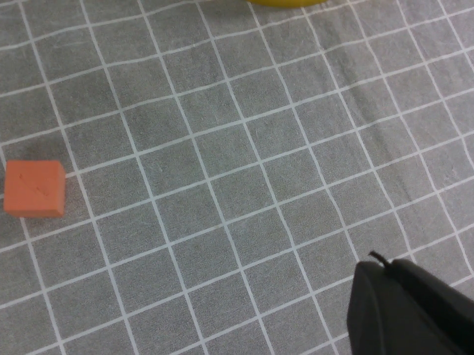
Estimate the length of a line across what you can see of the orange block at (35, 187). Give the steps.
Real size ≈ 4.1 cm
Edges: (35, 160), (35, 217)
Apparent size = 217 - 160 = 57 px
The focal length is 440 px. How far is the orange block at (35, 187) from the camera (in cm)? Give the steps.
Depth = focal length * real size / apparent size = 440 * 4.1 / 57 = 31.6 cm
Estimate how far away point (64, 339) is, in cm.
32.2
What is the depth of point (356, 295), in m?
0.112
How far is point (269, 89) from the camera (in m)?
0.404
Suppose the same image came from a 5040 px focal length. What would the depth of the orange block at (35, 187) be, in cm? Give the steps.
Depth = focal length * real size / apparent size = 5040 * 4.1 / 57 = 362.5 cm
